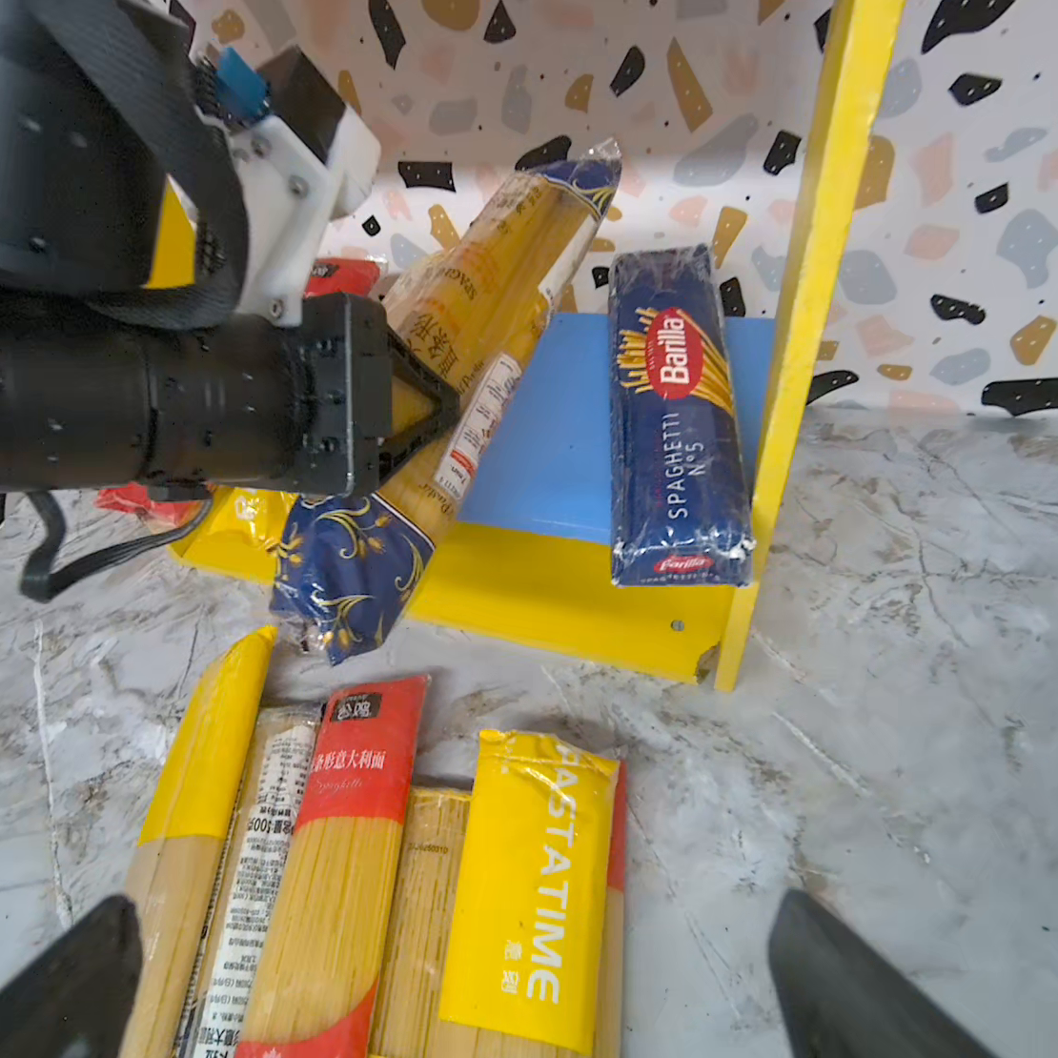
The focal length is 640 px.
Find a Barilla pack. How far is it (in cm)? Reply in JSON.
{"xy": [674, 410], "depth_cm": 34.7}
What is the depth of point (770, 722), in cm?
42.5
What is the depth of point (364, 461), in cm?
22.5
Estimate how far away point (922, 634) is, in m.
0.44
